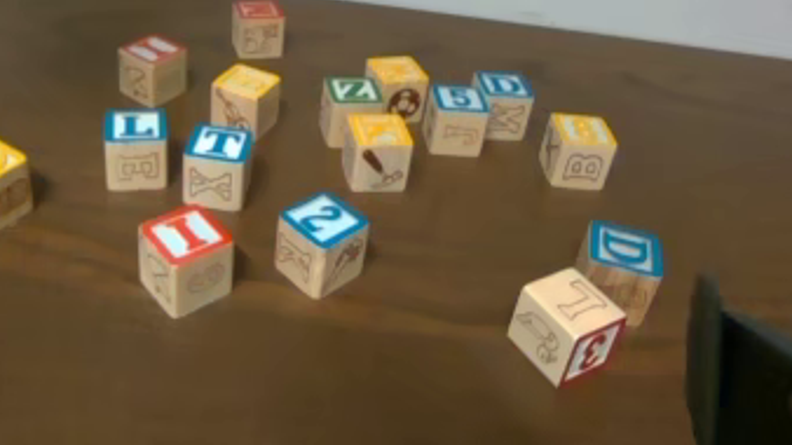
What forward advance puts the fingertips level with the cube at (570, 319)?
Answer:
Approximately 7 in.
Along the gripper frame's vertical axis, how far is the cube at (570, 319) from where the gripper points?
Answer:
The gripper should go 5 in down.
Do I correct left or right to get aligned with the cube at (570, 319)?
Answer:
Right for the cube at (570, 319).
